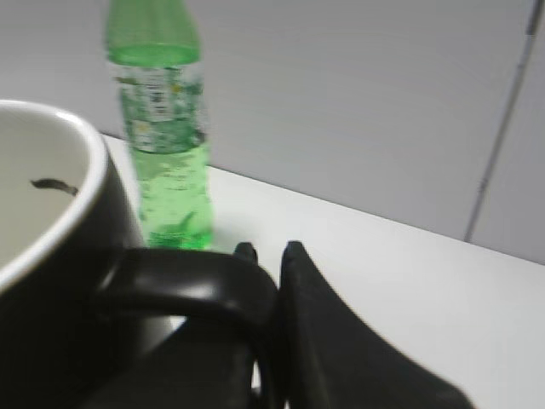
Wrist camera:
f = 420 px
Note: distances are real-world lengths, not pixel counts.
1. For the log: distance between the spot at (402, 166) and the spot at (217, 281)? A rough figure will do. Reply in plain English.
Measured point to point, the spot at (402, 166) and the spot at (217, 281) are 0.32 m apart.
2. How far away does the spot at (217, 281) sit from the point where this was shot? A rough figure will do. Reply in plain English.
The depth of the spot at (217, 281) is 0.08 m.
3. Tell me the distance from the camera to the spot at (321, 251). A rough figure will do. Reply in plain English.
From where the picture was taken, the spot at (321, 251) is about 0.35 m away.
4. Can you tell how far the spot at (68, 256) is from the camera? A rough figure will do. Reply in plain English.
The distance between the camera and the spot at (68, 256) comes out to 0.07 m.
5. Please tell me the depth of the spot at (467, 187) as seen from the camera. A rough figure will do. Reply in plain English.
The spot at (467, 187) lies at roughly 0.36 m from the camera.
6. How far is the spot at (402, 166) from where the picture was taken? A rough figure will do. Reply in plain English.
The distance between the camera and the spot at (402, 166) comes out to 0.37 m.
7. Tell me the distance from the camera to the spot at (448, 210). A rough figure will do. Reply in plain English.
From the lens, the spot at (448, 210) is about 0.37 m away.
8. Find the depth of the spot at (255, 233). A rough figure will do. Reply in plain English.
The spot at (255, 233) sits 0.37 m from the camera.
